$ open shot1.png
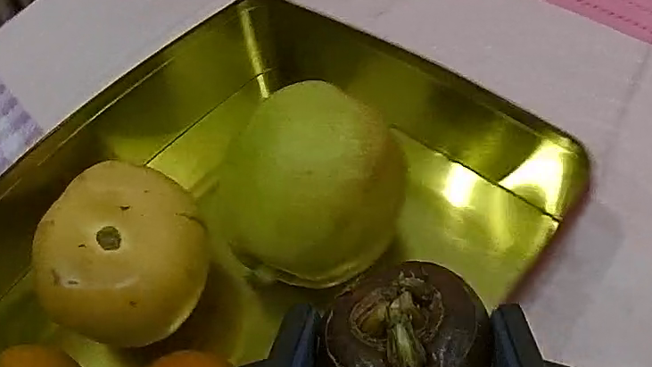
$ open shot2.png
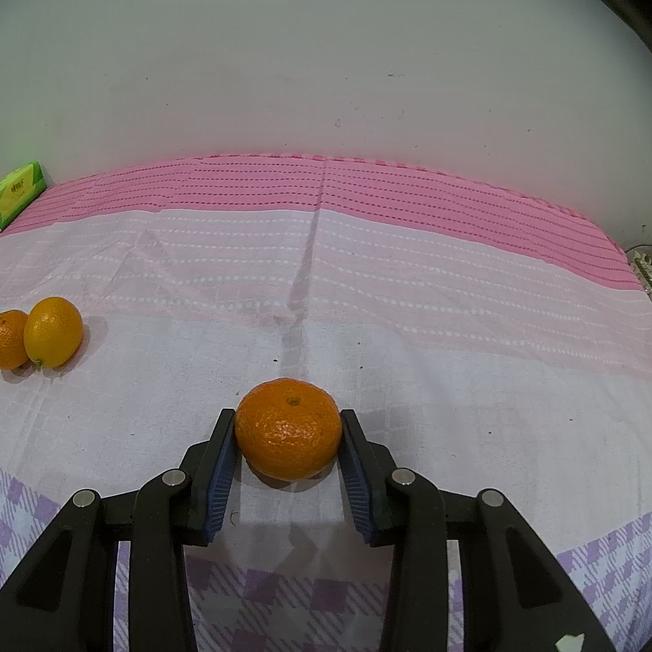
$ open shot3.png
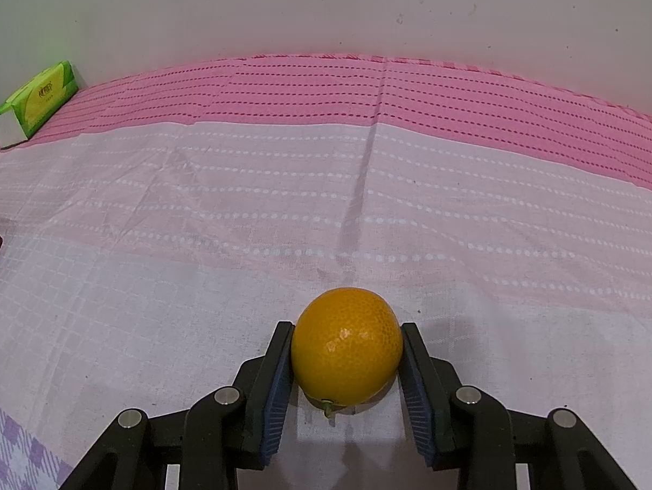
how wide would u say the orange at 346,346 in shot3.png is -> Maybe 3.6cm.
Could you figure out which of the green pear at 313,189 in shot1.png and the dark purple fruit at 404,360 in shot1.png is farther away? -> The green pear is the more distant one.
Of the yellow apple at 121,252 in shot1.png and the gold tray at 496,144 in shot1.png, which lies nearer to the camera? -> The yellow apple.
